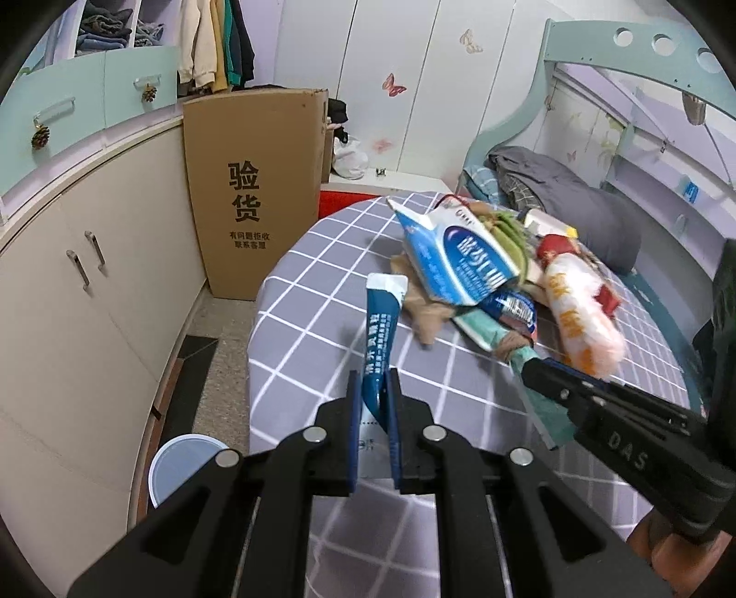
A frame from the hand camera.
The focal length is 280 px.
[request] What's the range from the camera to pixel (443, 357)?
[reply] 191 mm
[request] Quick one: depth of the round bench seen at (313, 295)?
[reply] 215 mm
[request] I'd like the distance from the camera to the tall cardboard box seen at (253, 193).
[reply] 816 mm
[request] what is distance of the bed seen at (575, 203) to the camera
[reply] 935 mm
[request] The dark blue tube seen at (380, 341) and pixel (318, 240): how much farther off is the second one?
[reply] 135 mm
